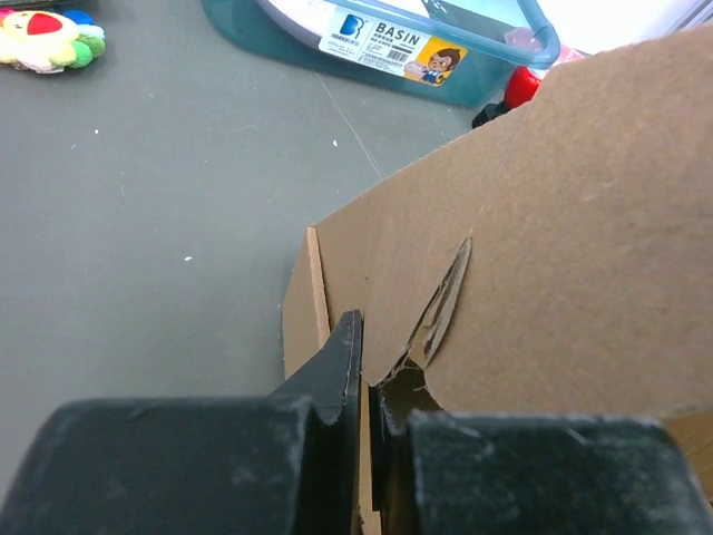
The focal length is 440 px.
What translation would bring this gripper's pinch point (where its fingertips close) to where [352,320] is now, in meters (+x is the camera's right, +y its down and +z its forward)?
(-0.004, -0.003, -0.014)

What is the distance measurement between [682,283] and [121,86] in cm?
34.4

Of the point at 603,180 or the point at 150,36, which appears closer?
the point at 603,180

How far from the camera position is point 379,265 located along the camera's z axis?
0.136 m

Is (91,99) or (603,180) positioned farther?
(91,99)

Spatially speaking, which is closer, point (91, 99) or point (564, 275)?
point (564, 275)

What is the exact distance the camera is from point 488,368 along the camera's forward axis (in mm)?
84

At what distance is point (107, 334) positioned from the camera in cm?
22.0

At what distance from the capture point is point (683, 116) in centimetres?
7.1

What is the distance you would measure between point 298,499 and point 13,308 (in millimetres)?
240

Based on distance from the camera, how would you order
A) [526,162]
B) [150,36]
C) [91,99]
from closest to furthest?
[526,162], [91,99], [150,36]

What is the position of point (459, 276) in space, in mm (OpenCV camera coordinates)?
(22, 2, 96)

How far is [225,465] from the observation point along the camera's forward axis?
0.031m

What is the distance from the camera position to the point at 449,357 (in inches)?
3.64

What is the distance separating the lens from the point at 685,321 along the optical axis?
0.063 meters

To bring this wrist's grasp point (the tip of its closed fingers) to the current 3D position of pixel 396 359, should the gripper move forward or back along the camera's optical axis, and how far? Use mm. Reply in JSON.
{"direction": "back", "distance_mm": 49}

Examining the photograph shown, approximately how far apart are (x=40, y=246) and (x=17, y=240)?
0.011m

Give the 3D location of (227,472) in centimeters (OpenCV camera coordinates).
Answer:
(-1.0, 1.5, 3.1)

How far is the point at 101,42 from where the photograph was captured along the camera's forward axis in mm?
291

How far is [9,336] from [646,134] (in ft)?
0.844

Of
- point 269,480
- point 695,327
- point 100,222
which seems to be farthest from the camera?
point 100,222

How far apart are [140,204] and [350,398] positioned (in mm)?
234

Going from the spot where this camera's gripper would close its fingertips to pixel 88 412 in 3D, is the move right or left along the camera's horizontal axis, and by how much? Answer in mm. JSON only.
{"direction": "left", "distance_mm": 23}

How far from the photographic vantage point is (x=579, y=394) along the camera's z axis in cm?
7.1

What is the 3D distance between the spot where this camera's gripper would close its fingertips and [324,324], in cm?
3.4

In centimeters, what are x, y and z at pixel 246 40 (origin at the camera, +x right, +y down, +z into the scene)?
(-9.6, -18.9, 35.9)

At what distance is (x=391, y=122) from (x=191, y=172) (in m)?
0.193
